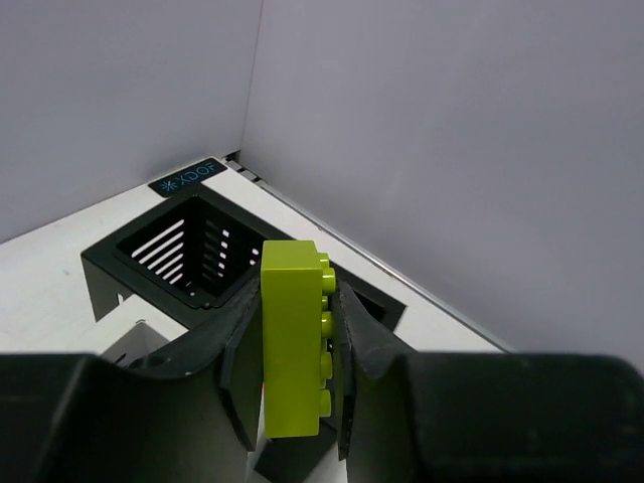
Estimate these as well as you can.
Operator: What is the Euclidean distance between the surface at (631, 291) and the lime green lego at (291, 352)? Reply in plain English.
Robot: Approximately 42.7 cm.
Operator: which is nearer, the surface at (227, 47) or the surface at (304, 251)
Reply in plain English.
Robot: I'd say the surface at (304, 251).
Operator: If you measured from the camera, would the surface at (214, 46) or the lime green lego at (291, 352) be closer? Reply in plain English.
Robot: Looks like the lime green lego at (291, 352).
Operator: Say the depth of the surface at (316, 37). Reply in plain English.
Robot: 46.4 cm.
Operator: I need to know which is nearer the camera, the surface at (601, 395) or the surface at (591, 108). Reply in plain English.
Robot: The nearer one is the surface at (601, 395).
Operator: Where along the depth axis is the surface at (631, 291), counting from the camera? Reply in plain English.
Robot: Maybe 40.0 cm.
